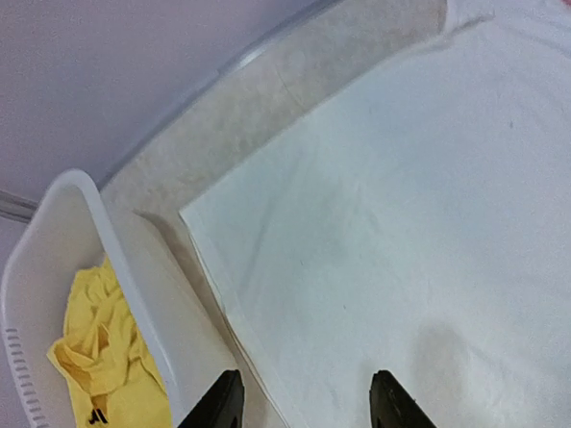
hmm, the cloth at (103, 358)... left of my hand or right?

Left

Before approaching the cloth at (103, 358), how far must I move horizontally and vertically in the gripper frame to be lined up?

25.5 centimeters left; 21.2 centimeters down

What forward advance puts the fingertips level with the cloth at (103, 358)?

Around 16.5 centimeters

